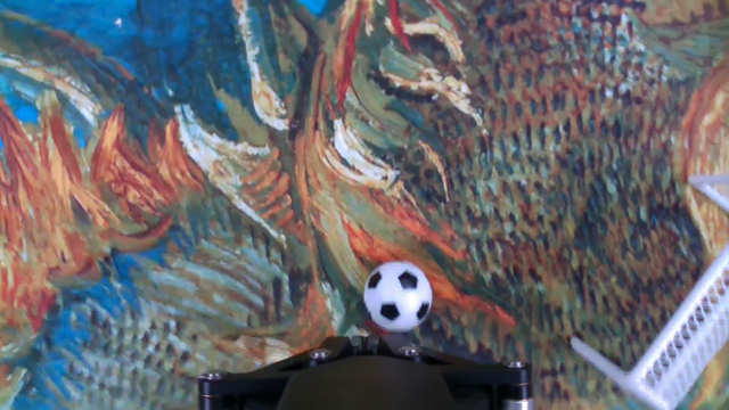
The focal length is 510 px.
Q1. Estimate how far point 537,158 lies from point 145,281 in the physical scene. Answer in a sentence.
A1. I get 21.9 centimetres.

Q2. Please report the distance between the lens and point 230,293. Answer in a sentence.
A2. It's 27.6 centimetres away.

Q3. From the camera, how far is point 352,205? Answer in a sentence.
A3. Point 352,205 sits about 27.4 centimetres away.

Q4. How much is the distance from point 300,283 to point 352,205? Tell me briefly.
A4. Approximately 5.0 centimetres.

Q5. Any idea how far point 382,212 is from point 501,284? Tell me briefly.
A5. Roughly 7.6 centimetres in a straight line.

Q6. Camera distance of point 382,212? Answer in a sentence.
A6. I'd say 27.5 centimetres.

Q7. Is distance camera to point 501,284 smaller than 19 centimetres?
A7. no

